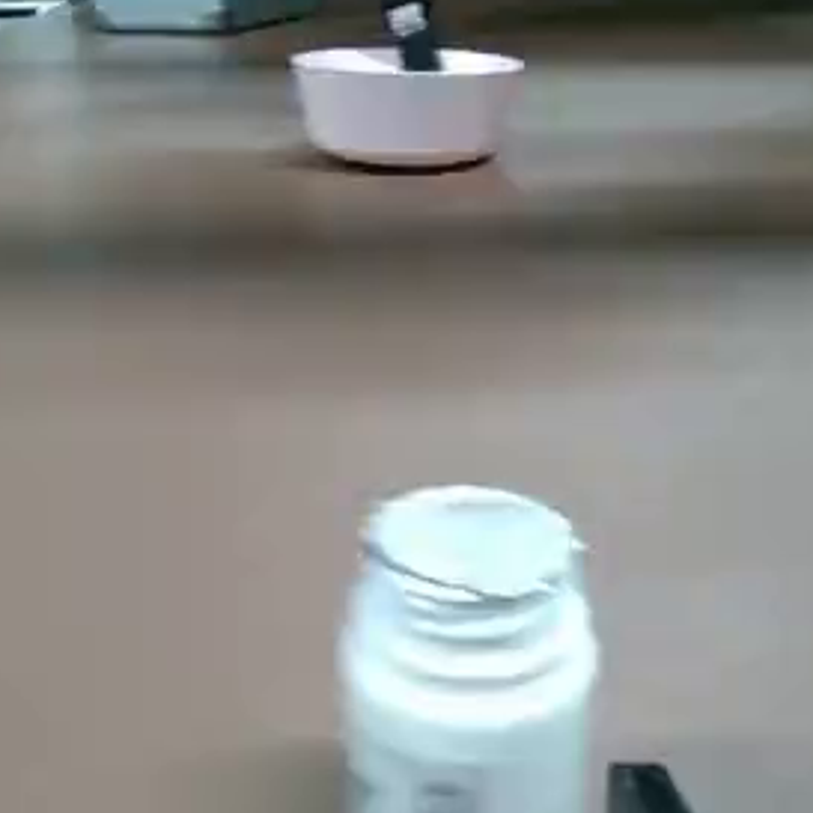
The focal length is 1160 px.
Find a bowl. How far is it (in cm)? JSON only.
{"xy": [409, 105], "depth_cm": 55.5}
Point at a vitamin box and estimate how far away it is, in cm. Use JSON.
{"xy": [469, 716], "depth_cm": 14.5}
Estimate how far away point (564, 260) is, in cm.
44.6
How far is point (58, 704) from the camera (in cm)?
21.0
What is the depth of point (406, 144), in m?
0.56
